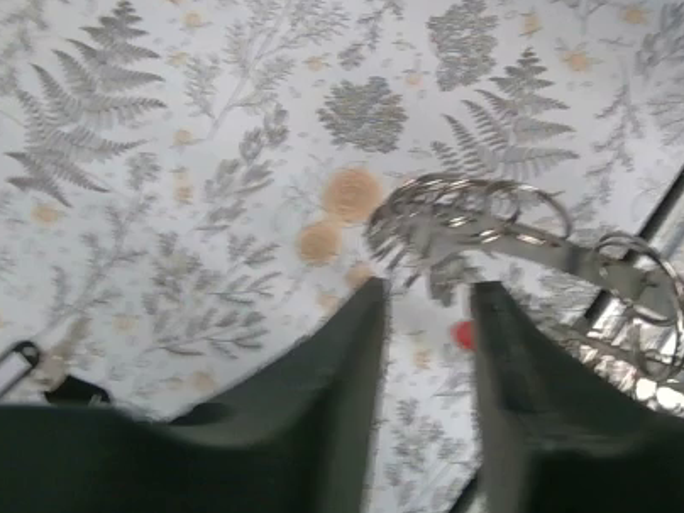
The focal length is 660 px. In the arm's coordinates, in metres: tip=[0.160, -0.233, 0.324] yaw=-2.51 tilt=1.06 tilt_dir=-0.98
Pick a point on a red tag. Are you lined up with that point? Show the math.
Red tag: at (457, 336)
Spot straight below the gripper: (402, 319)
Gap right in the image ≈ 0.038 m
Gap up in the image ≈ -0.011 m
Image right, in the arm's axes = (cos(yaw), sin(yaw)) = (cos(-2.51), sin(-2.51)) = (-0.807, -0.590)
Image up, in the arm's axes = (-sin(yaw), cos(yaw)) = (0.590, -0.807)
Move = gap right × image right + gap up × image up = 0.038 × (-0.807, -0.590) + (-0.011) × (0.590, -0.807) = (-0.037, -0.014) m
Target = tip + move = (0.160, -0.233) + (-0.037, -0.014) = (0.123, -0.247) m
Distance to move = √((-0.037)² + (-0.014)²) = 0.040 m
Lined up (within 0.02 m)? 0.040 ≥ 0.02, so no
